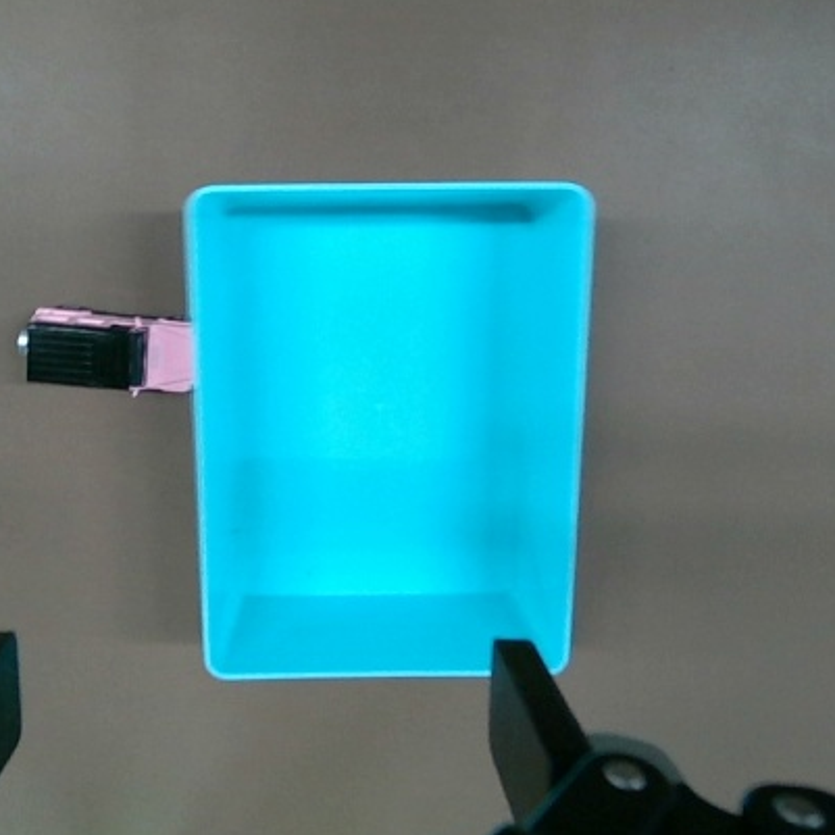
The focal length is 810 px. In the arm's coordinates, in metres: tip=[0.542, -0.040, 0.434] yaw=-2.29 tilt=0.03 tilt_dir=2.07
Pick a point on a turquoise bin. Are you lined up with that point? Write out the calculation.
Turquoise bin: at (390, 334)
Where the gripper would land: (301, 352)
Error right in the picture: about 0.066 m
Error up in the picture: about 0.013 m
Picture right, in the arm's axes = (cos(yaw), sin(yaw)) = (cos(-2.29), sin(-2.29)) = (-0.659, -0.752)
Picture up, in the arm's axes = (-sin(yaw), cos(yaw)) = (0.752, -0.659)
Move = error right * picture right + error up * picture up = 0.066 * (-0.659, -0.752) + 0.013 * (0.752, -0.659) = (-0.034, -0.058) m
New position = tip + move = (0.542, -0.040) + (-0.034, -0.058) = (0.508, -0.098) m
Length of the move = sqrt((-0.034)^2 + (-0.058)^2) = 0.067 m
Lined up (within 0.02 m)? 0.067 >= 0.02, so no
